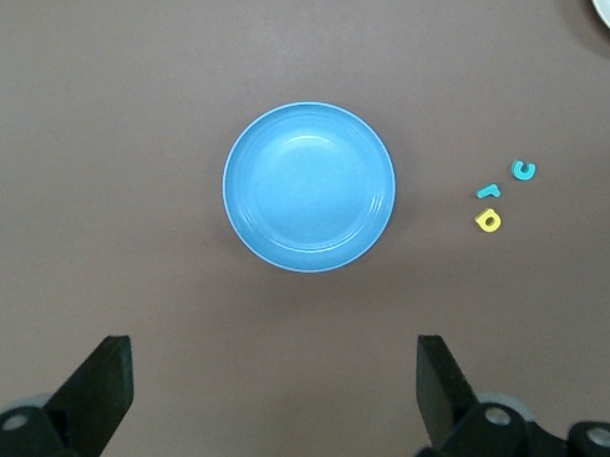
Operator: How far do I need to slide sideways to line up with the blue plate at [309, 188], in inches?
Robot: right 0.5
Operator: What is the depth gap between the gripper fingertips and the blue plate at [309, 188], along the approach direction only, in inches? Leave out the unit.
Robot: 16.0
